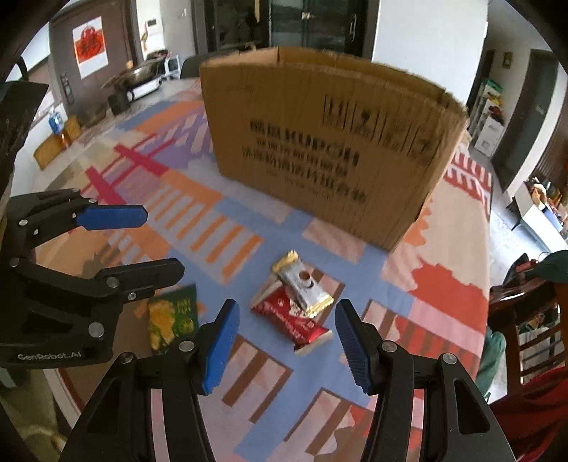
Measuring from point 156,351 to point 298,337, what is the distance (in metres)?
0.114

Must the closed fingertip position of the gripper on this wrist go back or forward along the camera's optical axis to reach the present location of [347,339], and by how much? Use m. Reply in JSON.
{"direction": "back", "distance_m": 0.033}

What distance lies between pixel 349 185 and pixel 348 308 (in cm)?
10.4

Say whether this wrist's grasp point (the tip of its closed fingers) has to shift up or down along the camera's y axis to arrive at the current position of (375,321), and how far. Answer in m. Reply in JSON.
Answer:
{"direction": "down", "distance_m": 0.028}

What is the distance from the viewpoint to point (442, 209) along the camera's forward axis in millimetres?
245

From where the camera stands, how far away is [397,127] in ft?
0.360

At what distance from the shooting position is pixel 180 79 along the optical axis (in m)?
0.733

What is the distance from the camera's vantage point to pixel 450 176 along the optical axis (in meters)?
0.295

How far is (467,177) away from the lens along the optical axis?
301mm

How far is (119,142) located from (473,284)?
27.84 inches

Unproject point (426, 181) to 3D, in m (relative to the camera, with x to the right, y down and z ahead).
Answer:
(0.095, -0.044, 0.123)

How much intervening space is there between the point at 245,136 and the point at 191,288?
14.9 centimetres

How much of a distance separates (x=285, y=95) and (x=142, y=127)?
1.617 ft

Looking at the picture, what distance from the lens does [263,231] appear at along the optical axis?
0.217 meters

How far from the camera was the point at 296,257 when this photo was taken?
195 millimetres

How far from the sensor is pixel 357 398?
0.429 ft

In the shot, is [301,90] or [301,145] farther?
[301,145]

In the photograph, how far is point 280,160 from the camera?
190 millimetres

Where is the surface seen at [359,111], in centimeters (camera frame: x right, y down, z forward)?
(4.6, -8.5, 11.6)

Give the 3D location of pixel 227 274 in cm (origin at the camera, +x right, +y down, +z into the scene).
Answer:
(-5.4, 2.6, 19.0)

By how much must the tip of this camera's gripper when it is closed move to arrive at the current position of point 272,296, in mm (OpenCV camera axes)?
(-13, 4, 38)

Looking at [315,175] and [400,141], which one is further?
[315,175]

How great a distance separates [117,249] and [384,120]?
0.289m

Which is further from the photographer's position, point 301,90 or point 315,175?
point 315,175

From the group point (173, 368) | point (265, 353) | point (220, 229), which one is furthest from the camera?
point (220, 229)

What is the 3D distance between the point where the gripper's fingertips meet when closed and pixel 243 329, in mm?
59

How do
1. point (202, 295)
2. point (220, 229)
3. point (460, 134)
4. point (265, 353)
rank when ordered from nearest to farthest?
point (460, 134), point (265, 353), point (202, 295), point (220, 229)
